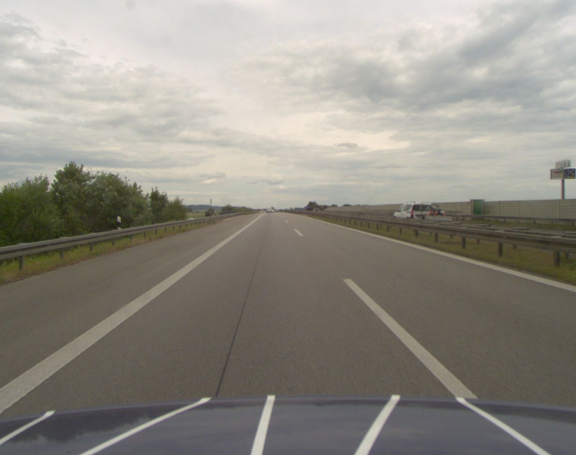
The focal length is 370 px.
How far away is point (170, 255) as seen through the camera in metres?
13.1

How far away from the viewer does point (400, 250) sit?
1295 centimetres

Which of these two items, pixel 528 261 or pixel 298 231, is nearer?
pixel 528 261

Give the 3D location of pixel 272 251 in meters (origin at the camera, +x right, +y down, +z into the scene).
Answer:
(-0.62, 0.88, 13.66)

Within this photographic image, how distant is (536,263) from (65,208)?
925 inches

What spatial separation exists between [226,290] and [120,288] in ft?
7.91

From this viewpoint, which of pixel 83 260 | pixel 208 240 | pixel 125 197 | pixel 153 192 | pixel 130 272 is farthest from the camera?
pixel 153 192

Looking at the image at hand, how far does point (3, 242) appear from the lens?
17437 millimetres

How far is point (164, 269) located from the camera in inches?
397

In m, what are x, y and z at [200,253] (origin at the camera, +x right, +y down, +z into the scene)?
(-3.32, 0.95, 13.70)

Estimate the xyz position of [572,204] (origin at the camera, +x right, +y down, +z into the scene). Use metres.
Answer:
(21.95, -1.85, 29.51)

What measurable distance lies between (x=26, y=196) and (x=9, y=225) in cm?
294

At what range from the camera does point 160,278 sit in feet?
29.4

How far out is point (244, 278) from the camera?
28.7 feet

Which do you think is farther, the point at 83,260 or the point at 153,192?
the point at 153,192

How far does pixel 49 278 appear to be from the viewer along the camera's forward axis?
9.18 m

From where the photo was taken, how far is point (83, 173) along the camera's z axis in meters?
25.7

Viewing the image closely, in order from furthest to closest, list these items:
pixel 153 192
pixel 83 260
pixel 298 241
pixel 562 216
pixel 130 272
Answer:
pixel 153 192 > pixel 562 216 > pixel 298 241 > pixel 83 260 > pixel 130 272

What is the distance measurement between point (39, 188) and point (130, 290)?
17460 millimetres

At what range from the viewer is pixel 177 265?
10814mm

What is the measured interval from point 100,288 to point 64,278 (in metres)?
1.89

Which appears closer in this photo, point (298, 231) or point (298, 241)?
point (298, 241)

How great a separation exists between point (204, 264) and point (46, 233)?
13.5m
